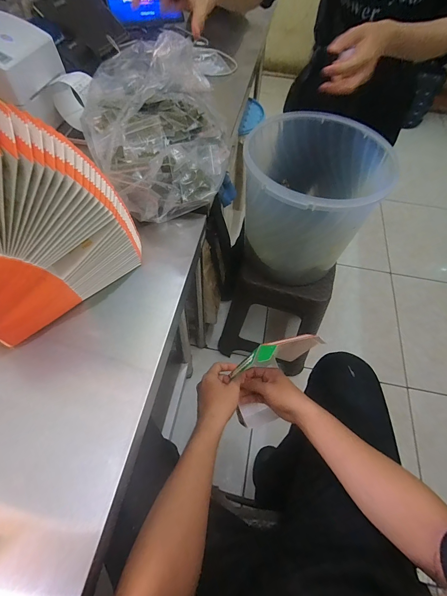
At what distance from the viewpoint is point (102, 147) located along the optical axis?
0.514m

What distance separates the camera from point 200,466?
417 mm

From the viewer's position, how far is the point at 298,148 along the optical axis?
2.676 ft

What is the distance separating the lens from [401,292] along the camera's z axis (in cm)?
144.0

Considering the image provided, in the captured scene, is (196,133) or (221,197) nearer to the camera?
(196,133)

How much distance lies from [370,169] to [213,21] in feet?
3.518

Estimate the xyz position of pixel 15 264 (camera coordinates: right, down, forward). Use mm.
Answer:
(-235, -38, 334)

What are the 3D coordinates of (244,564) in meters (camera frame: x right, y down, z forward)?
(0.029, 0.369, 0.409)

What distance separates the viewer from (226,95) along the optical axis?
88.3 cm

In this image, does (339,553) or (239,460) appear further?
(239,460)

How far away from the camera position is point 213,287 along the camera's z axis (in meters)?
0.975

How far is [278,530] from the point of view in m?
0.457

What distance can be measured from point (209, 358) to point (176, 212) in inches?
32.96

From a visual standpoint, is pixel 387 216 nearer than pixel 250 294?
No

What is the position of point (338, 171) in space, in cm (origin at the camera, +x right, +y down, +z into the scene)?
(32.3, -35.5, 82.8)

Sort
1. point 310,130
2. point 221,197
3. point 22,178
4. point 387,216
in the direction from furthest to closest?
point 387,216, point 221,197, point 310,130, point 22,178

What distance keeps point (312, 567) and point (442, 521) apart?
181 mm

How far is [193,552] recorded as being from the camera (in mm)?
354

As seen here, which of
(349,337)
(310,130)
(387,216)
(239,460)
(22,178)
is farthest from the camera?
(387,216)

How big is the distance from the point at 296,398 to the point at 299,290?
0.411m

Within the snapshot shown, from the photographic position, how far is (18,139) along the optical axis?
0.277 metres

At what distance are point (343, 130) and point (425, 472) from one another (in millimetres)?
1148

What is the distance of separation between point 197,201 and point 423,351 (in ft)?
4.103
